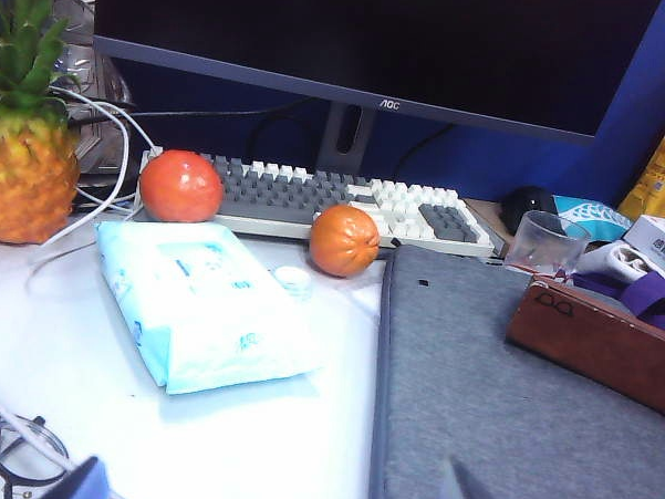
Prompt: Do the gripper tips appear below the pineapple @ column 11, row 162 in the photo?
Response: Yes.

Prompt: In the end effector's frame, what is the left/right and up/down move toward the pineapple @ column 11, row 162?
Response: To line the gripper up with the pineapple @ column 11, row 162 in its own frame, it should move 24.4 cm to the left and 4.7 cm down.

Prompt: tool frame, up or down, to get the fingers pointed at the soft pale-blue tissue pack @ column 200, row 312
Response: To aim directly at the soft pale-blue tissue pack @ column 200, row 312, the end effector must shift, in its own frame, down.

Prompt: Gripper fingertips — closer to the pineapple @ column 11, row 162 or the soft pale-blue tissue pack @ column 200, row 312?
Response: Measured against the pineapple @ column 11, row 162 and the soft pale-blue tissue pack @ column 200, row 312, the gripper tips sit closer to the soft pale-blue tissue pack.

